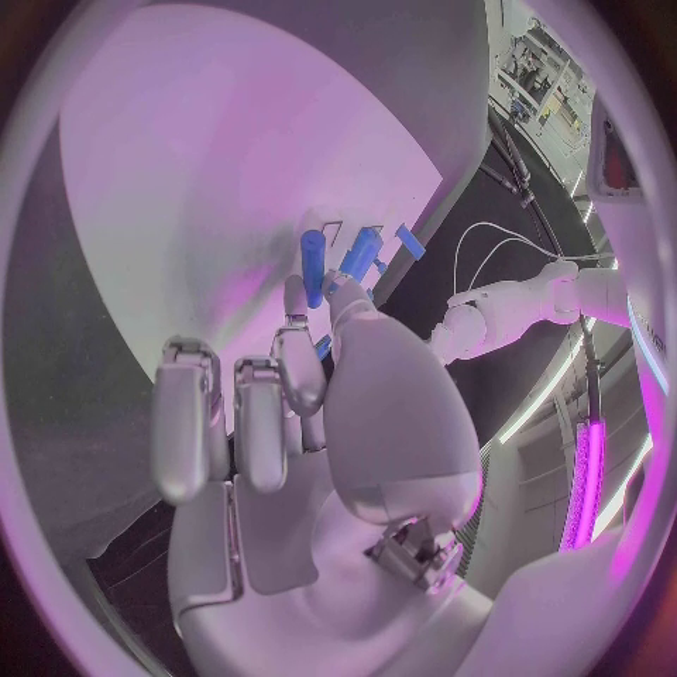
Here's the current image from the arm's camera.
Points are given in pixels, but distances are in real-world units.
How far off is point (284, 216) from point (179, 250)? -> I'd say 5.5 cm.
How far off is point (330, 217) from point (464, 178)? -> I'd say 53.0 cm.
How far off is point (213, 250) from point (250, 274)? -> I'd say 3.1 cm.
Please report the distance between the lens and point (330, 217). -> Close to 11.0 cm.
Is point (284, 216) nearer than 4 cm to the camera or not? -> no
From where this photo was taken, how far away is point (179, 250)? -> Looks like 6.0 cm.
